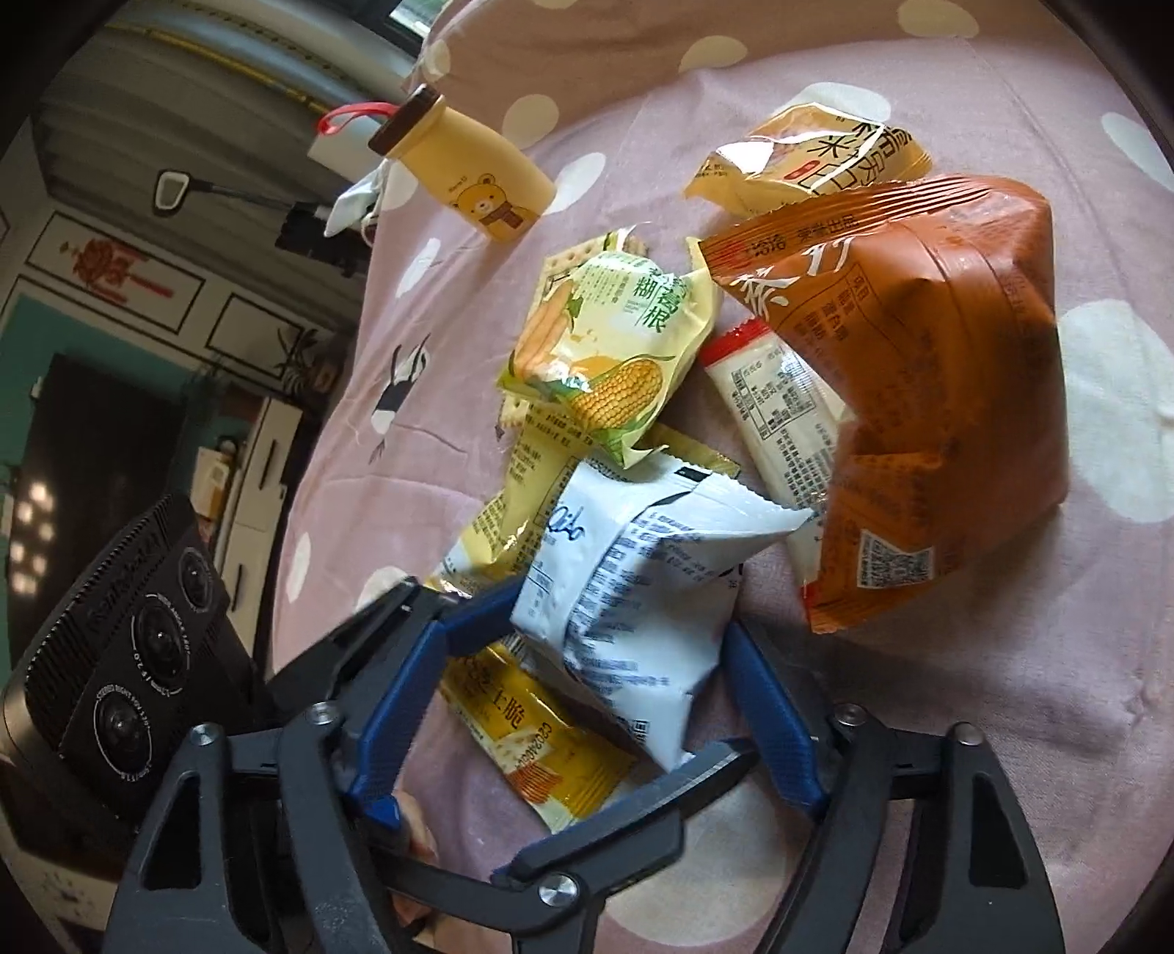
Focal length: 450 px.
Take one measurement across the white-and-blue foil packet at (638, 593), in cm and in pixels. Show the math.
Physical size ≈ 6.2 cm
Endpoints: (589, 690), (702, 470)
Apparent size = √((702 - 589)² + (690 - 470)²) = 247 px
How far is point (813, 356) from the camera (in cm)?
7.0
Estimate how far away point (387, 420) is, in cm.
31.1
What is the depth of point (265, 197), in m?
0.805
